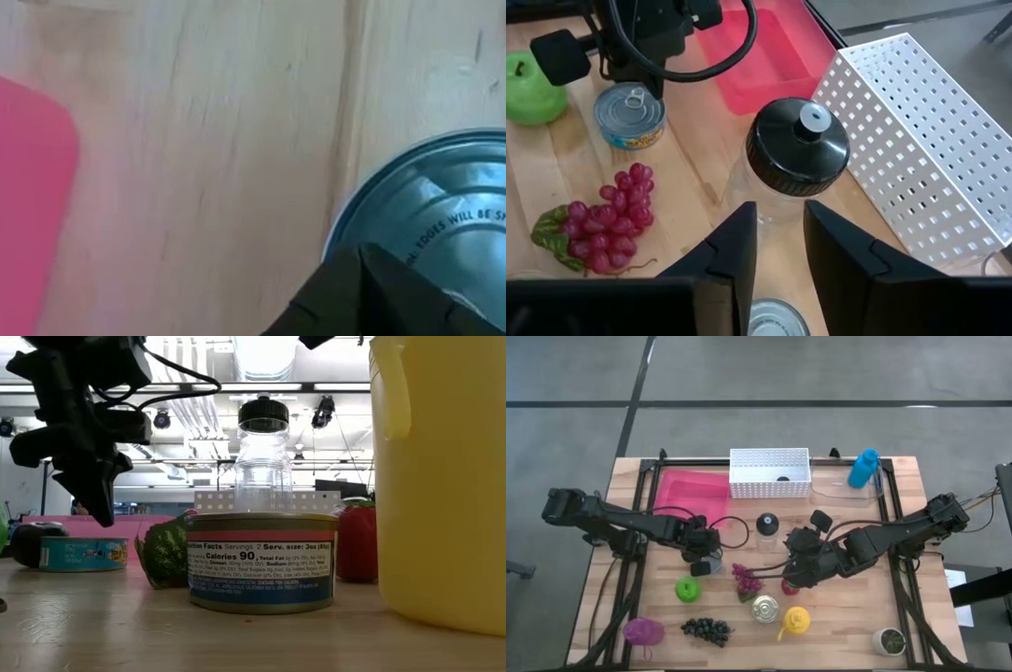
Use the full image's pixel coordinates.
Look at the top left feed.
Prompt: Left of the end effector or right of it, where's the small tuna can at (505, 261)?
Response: Should be right.

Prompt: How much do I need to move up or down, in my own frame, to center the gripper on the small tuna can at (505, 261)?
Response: About 6 mm down.

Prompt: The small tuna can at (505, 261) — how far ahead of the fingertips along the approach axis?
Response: Around 10 mm forward.

